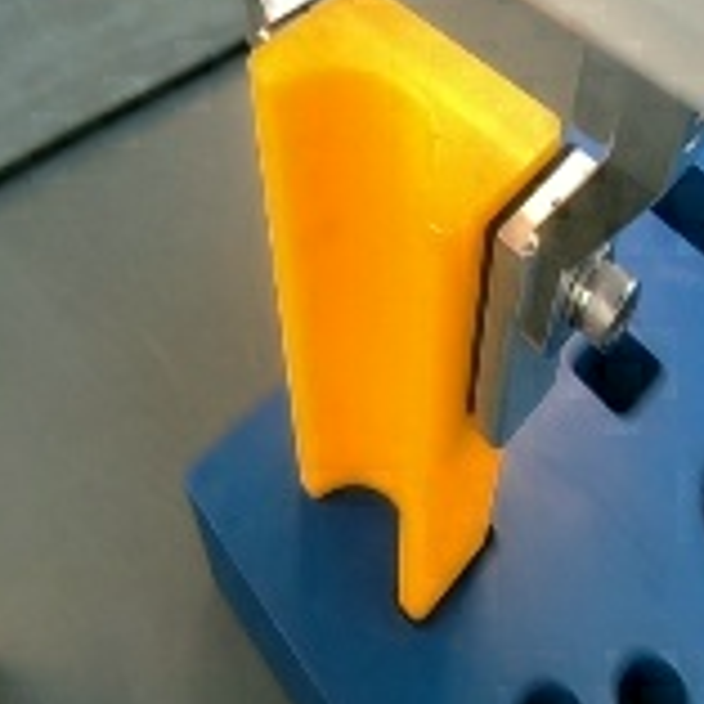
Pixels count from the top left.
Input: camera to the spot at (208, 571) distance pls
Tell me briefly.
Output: About 24.1 cm from the camera.
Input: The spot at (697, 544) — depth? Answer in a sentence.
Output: The camera is 18.5 cm from the spot at (697, 544).
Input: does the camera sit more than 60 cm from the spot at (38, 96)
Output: no
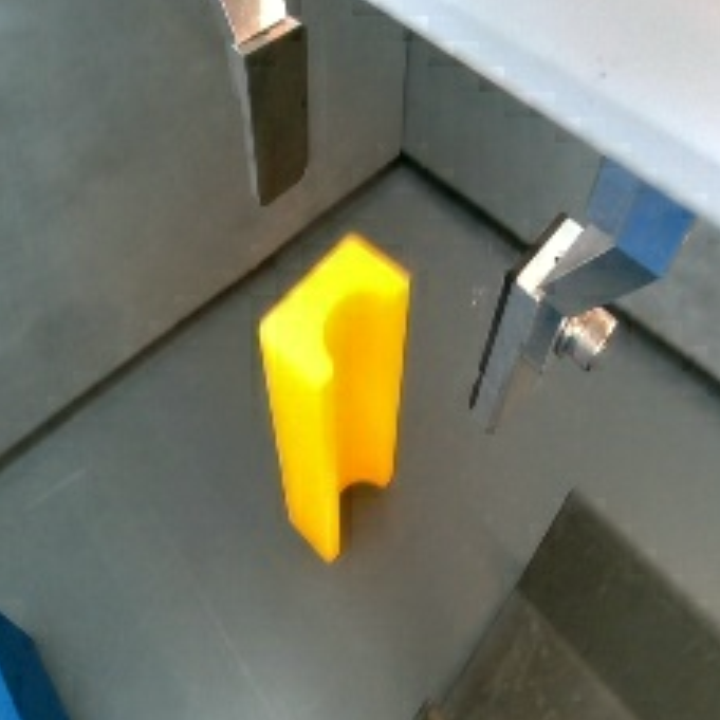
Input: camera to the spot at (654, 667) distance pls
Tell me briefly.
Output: About 18.8 cm from the camera.
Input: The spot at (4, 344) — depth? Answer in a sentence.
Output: The camera is 24.5 cm from the spot at (4, 344).
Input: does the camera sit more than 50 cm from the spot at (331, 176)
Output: no
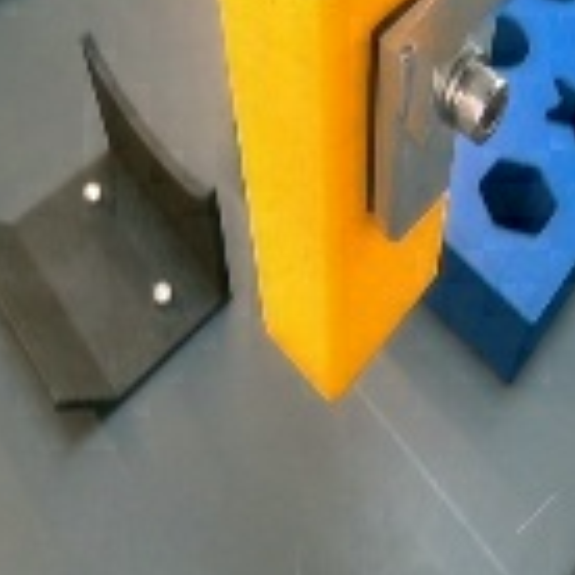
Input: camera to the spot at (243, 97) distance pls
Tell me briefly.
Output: About 14.1 cm from the camera.
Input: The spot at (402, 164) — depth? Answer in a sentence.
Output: The camera is 13.0 cm from the spot at (402, 164).
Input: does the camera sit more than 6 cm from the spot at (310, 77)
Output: yes
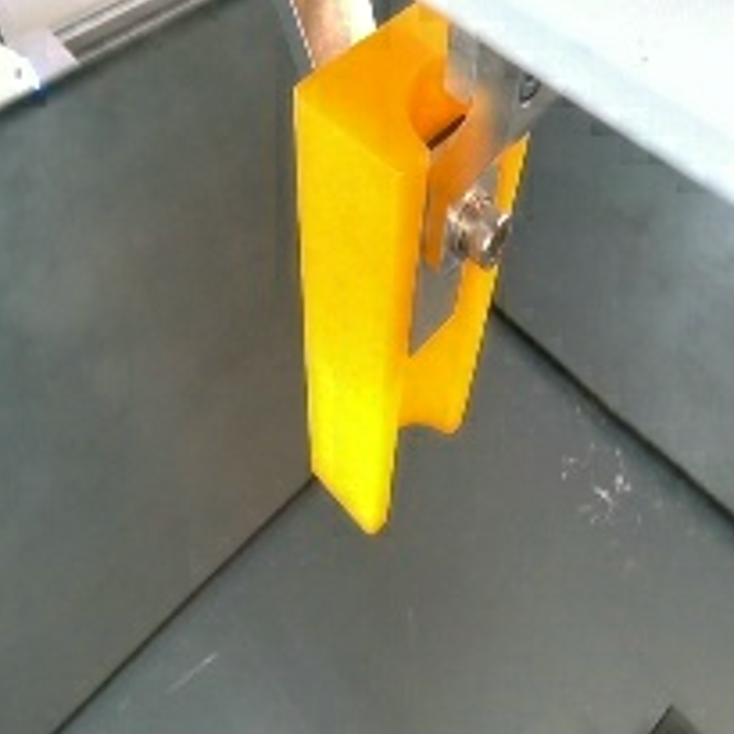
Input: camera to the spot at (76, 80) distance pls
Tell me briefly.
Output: About 28.8 cm from the camera.
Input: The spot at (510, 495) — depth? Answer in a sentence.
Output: The camera is 36.0 cm from the spot at (510, 495).
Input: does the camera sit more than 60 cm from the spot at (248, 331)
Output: no
